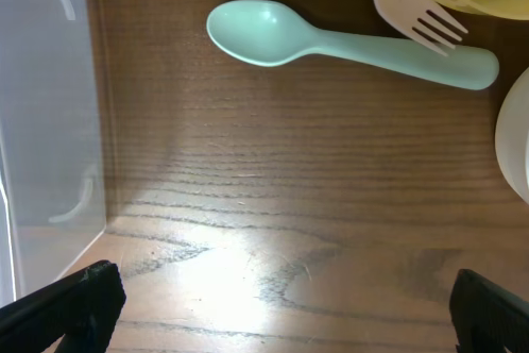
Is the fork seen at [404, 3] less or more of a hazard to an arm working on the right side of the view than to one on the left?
more
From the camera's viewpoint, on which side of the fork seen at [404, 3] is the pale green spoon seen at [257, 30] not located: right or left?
right
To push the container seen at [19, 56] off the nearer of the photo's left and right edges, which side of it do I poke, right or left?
right
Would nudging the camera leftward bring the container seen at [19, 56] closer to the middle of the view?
yes
